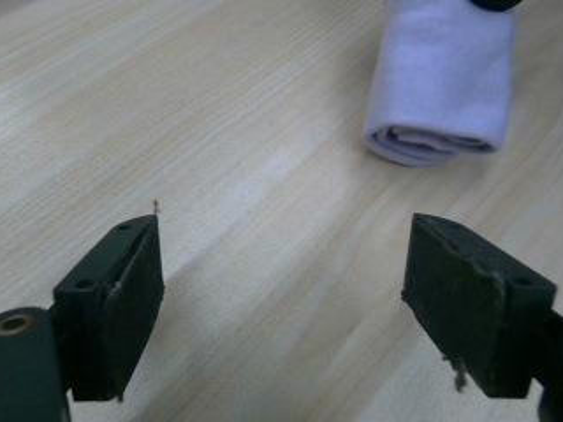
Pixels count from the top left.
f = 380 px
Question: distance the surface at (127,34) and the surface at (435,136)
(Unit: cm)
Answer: roughly 13.0 centimetres

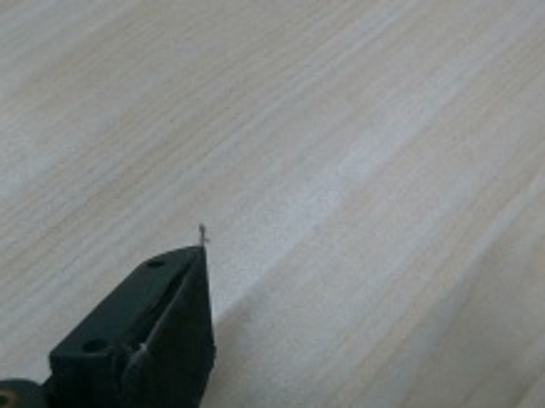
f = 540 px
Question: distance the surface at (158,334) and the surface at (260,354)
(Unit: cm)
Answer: roughly 4.3 centimetres

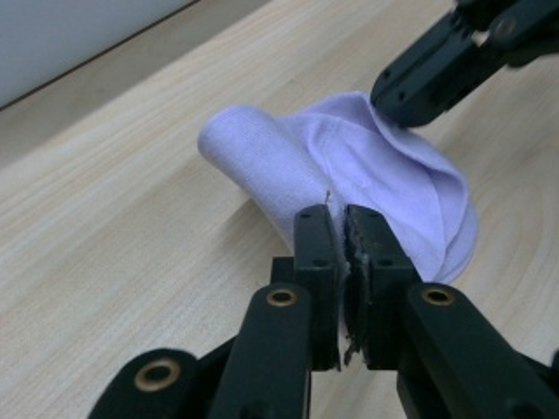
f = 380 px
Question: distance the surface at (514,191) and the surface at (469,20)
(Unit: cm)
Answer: roughly 9.3 centimetres

